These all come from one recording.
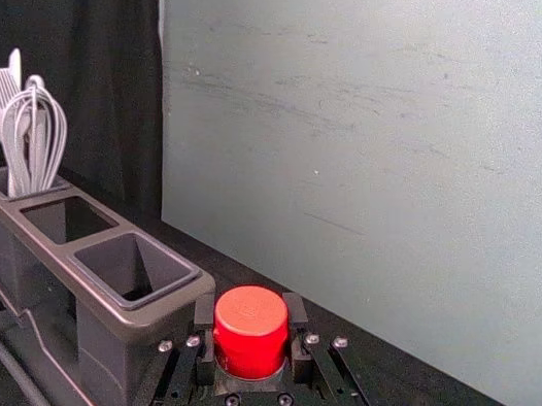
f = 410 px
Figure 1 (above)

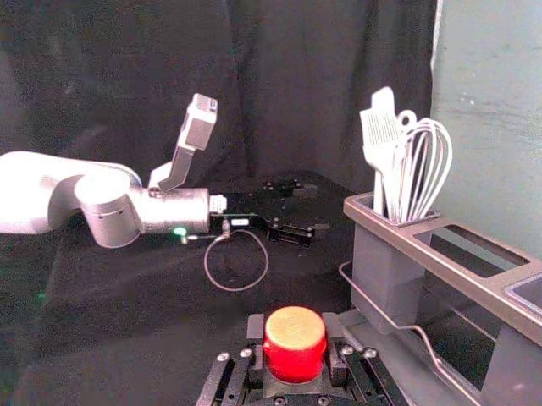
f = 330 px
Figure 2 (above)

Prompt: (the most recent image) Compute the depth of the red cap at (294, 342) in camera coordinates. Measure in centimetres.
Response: 13.1

